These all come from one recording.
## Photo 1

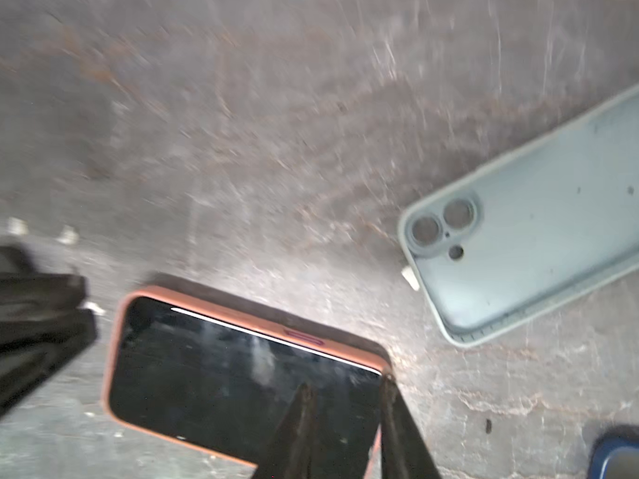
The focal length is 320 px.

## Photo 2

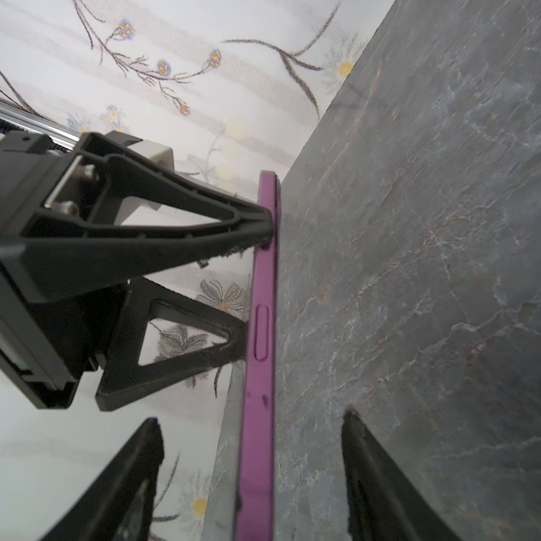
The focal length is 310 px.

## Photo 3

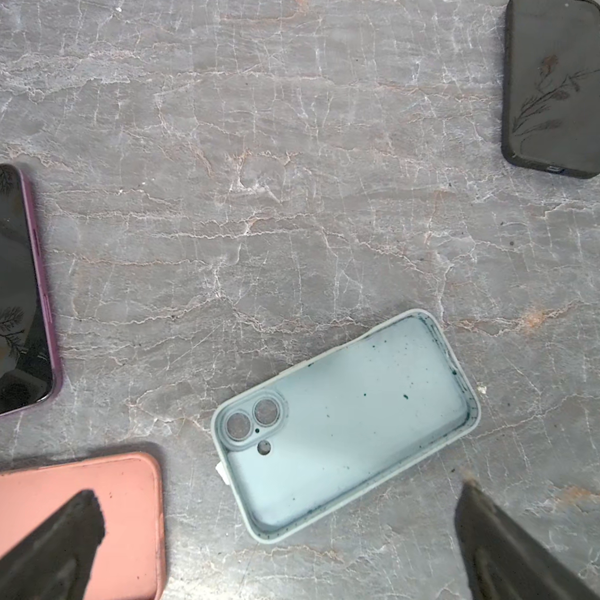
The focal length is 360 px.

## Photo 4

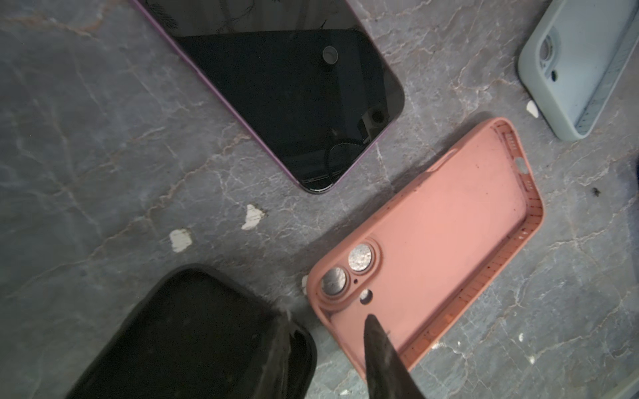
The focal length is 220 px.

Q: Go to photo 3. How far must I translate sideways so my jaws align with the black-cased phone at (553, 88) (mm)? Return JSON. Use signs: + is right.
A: {"right_mm": 214}
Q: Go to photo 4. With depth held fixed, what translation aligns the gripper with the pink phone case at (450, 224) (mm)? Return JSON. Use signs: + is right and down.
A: {"right_mm": 74, "down_mm": -15}
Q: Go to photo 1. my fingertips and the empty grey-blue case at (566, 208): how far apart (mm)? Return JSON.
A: {"answer_mm": 144}
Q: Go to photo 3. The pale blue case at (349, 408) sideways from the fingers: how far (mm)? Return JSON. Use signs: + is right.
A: {"right_mm": 46}
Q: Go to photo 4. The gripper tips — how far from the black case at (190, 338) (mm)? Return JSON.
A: {"answer_mm": 55}
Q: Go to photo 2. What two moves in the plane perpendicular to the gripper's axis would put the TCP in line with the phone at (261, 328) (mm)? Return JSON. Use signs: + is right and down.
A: {"right_mm": 5, "down_mm": -32}
